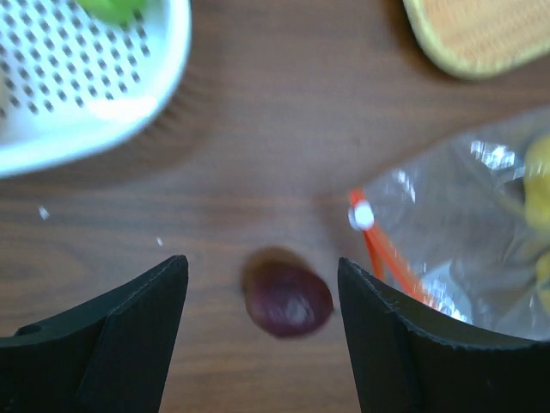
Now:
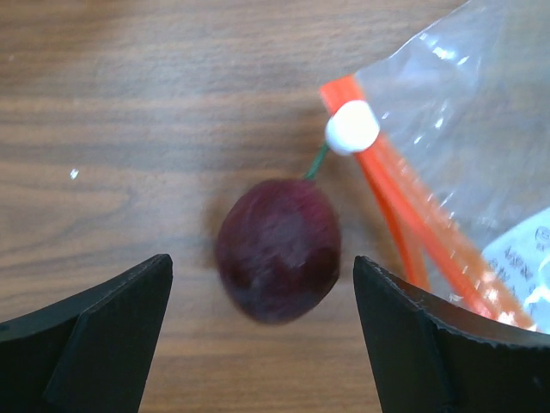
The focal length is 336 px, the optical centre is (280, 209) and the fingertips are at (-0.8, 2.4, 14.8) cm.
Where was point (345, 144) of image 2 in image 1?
[358, 224]
